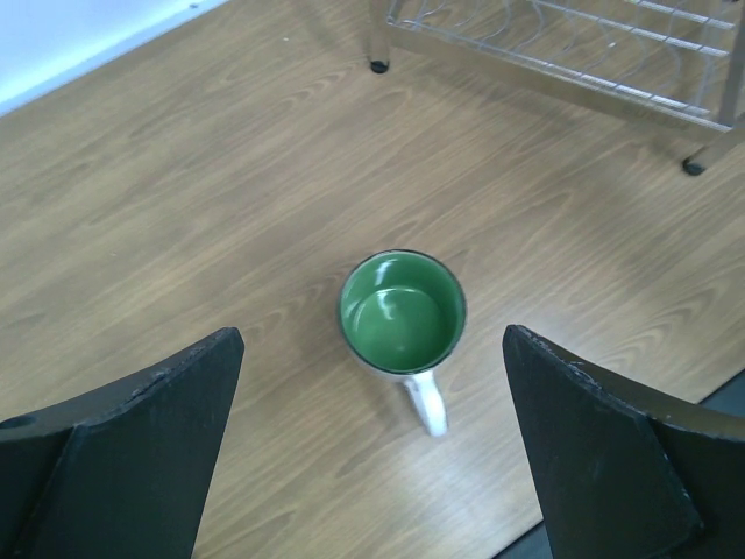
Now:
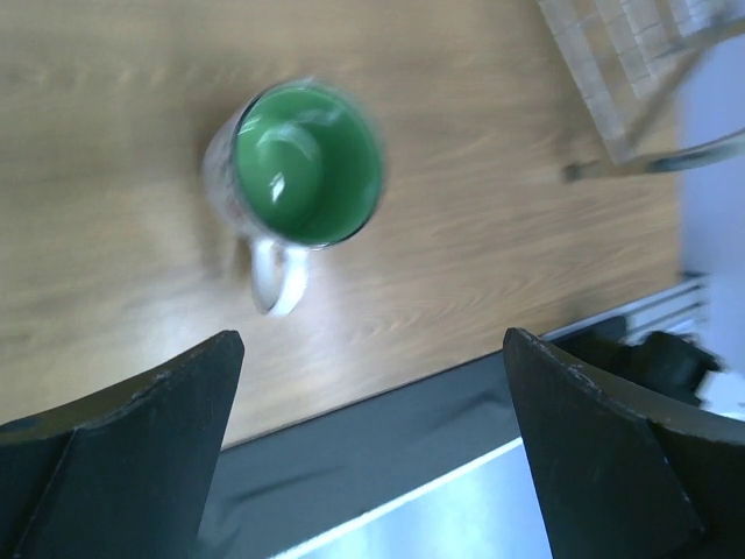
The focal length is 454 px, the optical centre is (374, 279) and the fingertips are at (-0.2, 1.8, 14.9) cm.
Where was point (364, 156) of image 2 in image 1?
[440, 274]
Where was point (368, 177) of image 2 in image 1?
[452, 289]
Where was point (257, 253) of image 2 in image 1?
[410, 390]
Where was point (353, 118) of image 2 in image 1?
[411, 254]
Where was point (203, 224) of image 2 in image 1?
[368, 388]
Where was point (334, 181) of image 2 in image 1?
[442, 300]
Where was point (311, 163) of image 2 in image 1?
[424, 295]
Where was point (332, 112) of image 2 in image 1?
[391, 259]
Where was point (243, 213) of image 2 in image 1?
[376, 370]
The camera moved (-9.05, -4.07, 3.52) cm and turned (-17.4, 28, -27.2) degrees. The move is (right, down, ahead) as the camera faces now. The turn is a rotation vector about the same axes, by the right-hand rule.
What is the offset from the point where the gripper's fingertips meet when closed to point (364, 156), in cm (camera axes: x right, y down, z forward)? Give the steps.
Same point in image 1: (440, 274)
Lens distortion: small
Without the rotation = (440, 274) rotated by (17.4, -28, 27.2) degrees = (246, 108)
Shift in x = 246 - 364 = -118 px
Pixels from centre = 246 - 374 = -128 px
Depth = (focal length × move right - pixels from centre × move ahead) / shift = (454 × (-9.05) - (-128) × 3.52) / (-118) = (-4108.7 - (-450.56)) / (-118) = -3658.14 / (-118) = 31.0 cm
Right of the camera = (x - centre x) × depth / focal length = (364 - 374) × 31.0 / 454 = -0.7 cm
Down from the camera = (y - centre y) × depth / focal length = (156 - 279) × 31.0 / 454 = -8.4 cm
Offset = (right, down, depth) - fingertips = (-0.7, -8.4, 31.0) - (-0.2, 1.8, 14.9) = (-0.5, -10.2, 16.1) cm
Between the fingers? no
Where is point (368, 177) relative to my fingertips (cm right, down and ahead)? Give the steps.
Same point in image 1: (452, 289)
Lens distortion: small
Without the rotation = (452, 289) rotated by (17.4, -28, 27.2) degrees = (251, 130)
Shift in x = 251 - 368 = -117 px
Pixels from centre = 251 - 374 = -123 px
Depth = (focal length × move right - pixels from centre × move ahead) / shift = (454 × (-9.05) - (-123) × 3.52) / (-117) = (-4108.7 - (-432.96)) / (-117) = -3675.74 / (-117) = 31.4 cm
Right of the camera = (x - centre x) × depth / focal length = (368 - 374) × 31.4 / 454 = -0.4 cm
Down from the camera = (y - centre y) × depth / focal length = (177 - 279) × 31.4 / 454 = -7.1 cm
Offset = (right, down, depth) - fingertips = (-0.4, -7.1, 31.4) - (-0.2, 1.8, 14.9) = (-0.2, -8.9, 16.5) cm
Between the fingers? no
